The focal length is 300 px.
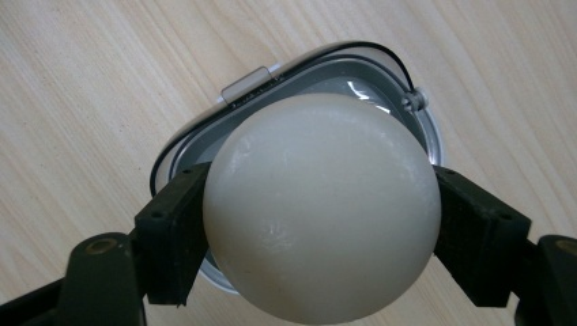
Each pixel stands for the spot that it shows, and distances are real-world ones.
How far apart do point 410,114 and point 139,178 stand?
0.157 meters

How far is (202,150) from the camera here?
145 mm

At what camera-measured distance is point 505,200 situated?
18.4 cm

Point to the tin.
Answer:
(380, 72)

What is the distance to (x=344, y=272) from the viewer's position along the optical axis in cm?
7.7

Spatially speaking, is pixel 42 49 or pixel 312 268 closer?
pixel 312 268

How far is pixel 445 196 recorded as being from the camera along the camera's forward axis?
8.3cm

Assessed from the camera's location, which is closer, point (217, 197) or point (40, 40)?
point (217, 197)

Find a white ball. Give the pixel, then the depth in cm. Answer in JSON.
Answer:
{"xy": [320, 207], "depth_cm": 7.4}

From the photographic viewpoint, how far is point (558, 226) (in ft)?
0.613

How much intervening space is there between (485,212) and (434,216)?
0.012m

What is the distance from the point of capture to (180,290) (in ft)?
0.230

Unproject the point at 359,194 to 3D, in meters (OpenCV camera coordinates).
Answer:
(0.018, 0.008, 0.074)

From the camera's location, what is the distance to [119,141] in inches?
7.03

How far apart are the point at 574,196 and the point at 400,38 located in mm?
148

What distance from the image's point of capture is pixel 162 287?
7.0cm

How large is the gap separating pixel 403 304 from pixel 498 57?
0.538 feet

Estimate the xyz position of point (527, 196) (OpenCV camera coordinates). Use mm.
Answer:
(150, 21, 184)
